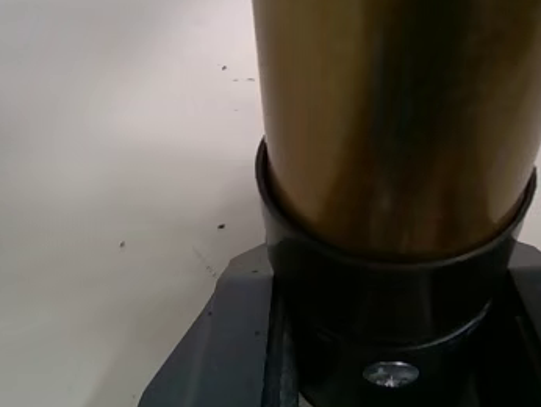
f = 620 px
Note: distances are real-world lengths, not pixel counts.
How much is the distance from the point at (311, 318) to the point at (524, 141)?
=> 32mm
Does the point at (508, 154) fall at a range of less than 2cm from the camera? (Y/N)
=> N
